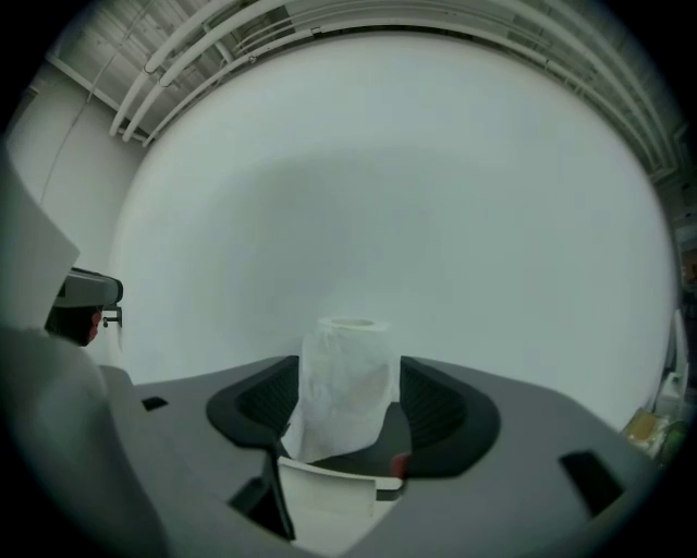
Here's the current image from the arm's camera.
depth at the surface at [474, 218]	17.1 centimetres.
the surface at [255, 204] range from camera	23.3 centimetres.
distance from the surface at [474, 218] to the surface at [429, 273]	9.6 centimetres.
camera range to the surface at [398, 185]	19.4 centimetres.
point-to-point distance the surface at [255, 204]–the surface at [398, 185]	22.0 centimetres.
